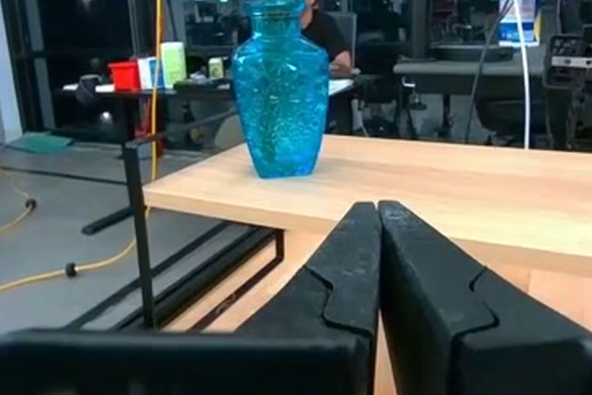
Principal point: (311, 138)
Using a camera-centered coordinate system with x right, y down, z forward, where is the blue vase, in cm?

[-2.1, -3.8, 37.0]

